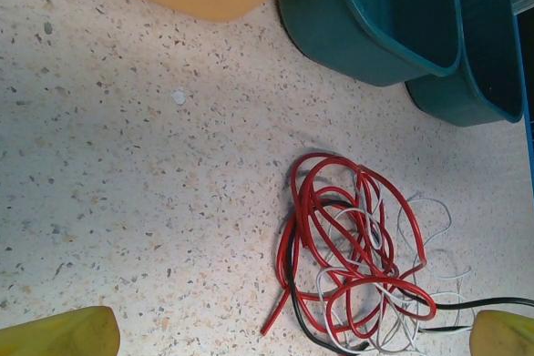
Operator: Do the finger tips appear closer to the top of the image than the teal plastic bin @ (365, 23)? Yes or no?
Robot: No.
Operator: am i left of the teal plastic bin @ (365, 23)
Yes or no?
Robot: Yes.
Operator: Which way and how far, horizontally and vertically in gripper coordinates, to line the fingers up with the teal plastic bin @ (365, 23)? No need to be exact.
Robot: 4 cm right / 7 cm up.
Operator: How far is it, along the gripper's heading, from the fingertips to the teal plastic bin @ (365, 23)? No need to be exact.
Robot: 16 cm.
